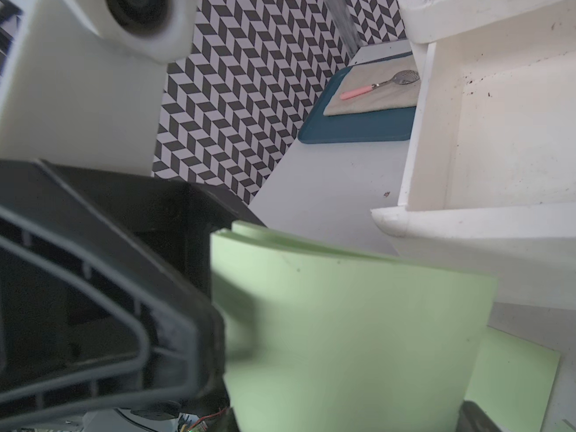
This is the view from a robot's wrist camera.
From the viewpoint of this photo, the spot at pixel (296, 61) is 71.3 cm away.
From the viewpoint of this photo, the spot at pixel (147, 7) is 12.0 cm away.
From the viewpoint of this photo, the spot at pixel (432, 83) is 17.9 cm away.
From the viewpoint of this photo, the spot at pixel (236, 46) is 62.1 cm away.
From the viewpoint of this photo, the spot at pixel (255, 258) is 6.4 cm away.
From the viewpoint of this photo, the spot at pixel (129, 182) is 11.8 cm away.
